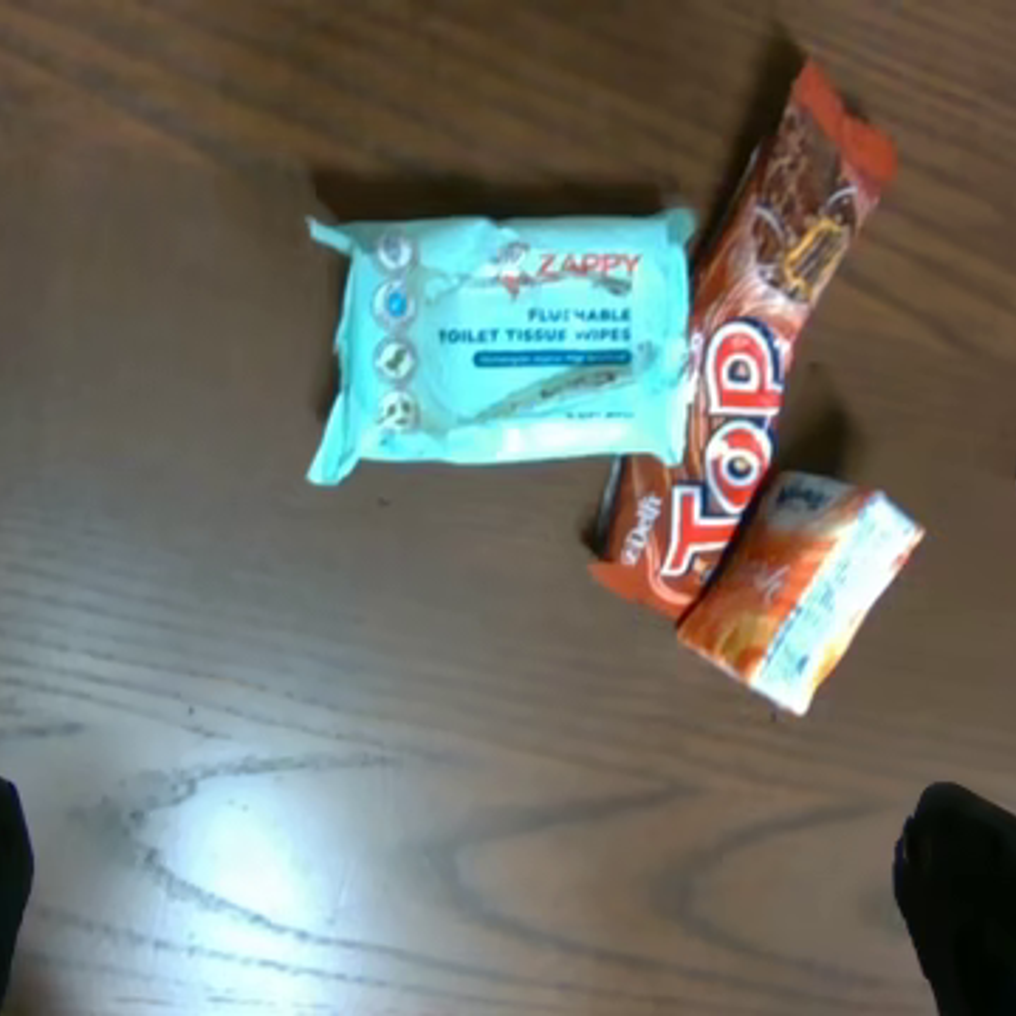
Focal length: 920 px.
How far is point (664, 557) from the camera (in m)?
0.305
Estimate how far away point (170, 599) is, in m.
0.297
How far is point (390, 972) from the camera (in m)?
0.336
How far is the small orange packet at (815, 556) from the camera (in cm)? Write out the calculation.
Actual size ≈ 6.9 cm
Endpoints: (736, 675), (859, 492)
Apparent size = sqrt((859 - 736)^2 + (675 - 492)^2) = 220 px
Distance = focal length * actual size / apparent size = 920 * 6.9 / 220 = 28.9 cm
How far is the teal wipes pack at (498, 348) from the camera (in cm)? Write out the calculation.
Actual size ≈ 10.8 cm
Endpoints: (337, 352), (684, 344)
Apparent size = sqrt((684 - 337)^2 + (352 - 344)^2) = 347 px
Distance = focal length * actual size / apparent size = 920 * 10.8 / 347 = 28.6 cm
